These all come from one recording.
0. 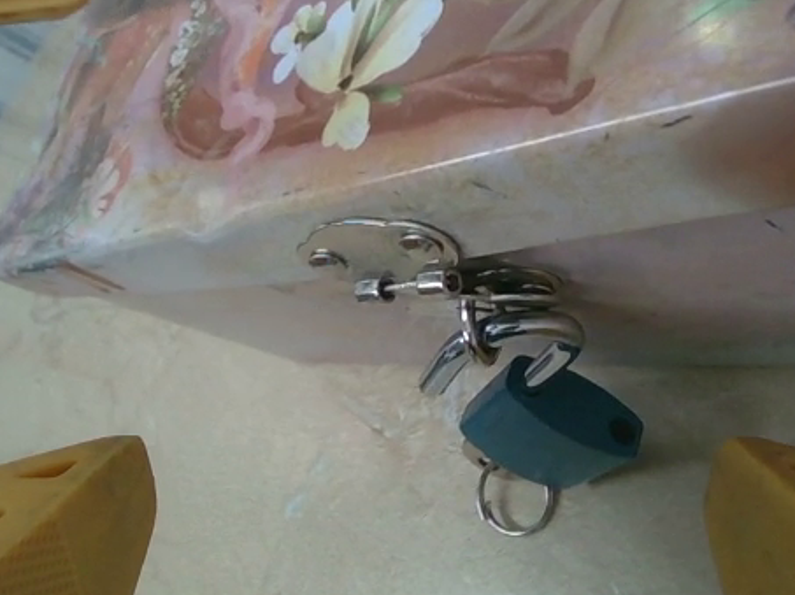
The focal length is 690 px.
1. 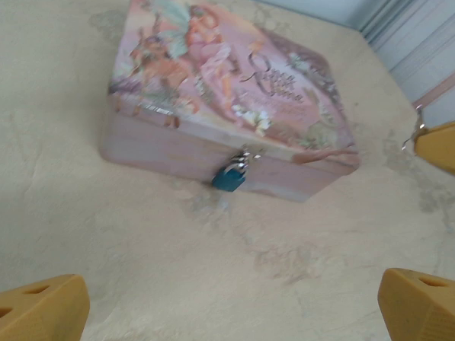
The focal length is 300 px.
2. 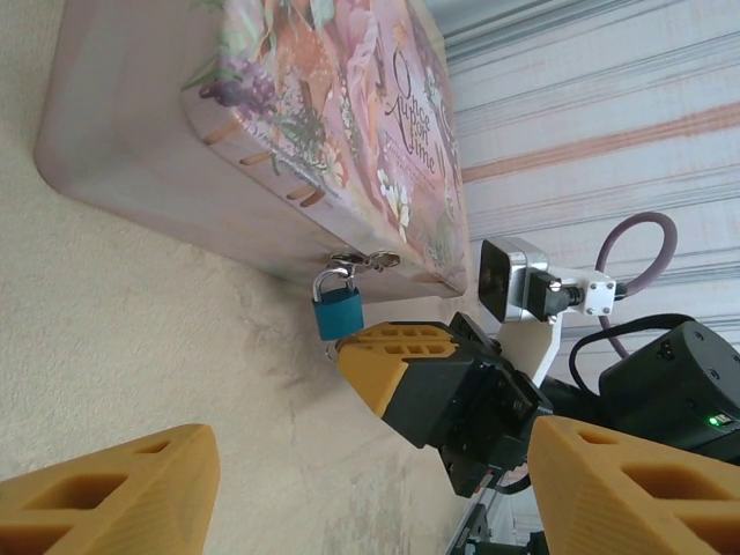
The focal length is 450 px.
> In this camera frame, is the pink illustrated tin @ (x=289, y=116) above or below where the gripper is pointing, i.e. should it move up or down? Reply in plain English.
Aiming the end effector at the pink illustrated tin @ (x=289, y=116) requires, in the camera image, a move up.
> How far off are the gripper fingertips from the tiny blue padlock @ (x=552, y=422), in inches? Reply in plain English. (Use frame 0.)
The straight-line distance between the gripper tips and the tiny blue padlock @ (x=552, y=422) is 0.9 inches.
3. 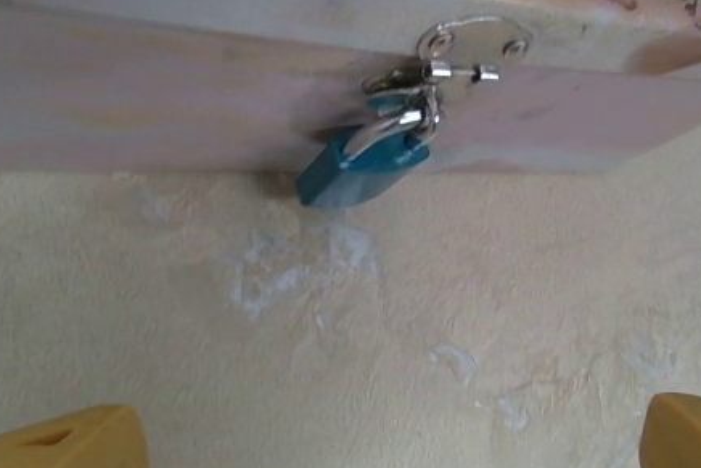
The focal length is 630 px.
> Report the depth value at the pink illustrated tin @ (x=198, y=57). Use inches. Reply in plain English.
The pink illustrated tin @ (x=198, y=57) is at a depth of 4.0 inches.
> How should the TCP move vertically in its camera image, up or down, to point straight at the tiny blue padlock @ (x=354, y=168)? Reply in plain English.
In the camera picture, the jaws need to travel toward the tiny blue padlock @ (x=354, y=168) by going up.
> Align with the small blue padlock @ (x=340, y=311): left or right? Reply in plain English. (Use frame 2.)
To bring the tool in line with the small blue padlock @ (x=340, y=311), nudge it left.
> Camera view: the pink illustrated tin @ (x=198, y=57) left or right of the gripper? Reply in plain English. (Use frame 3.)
To center on the pink illustrated tin @ (x=198, y=57), the arm must translate left.
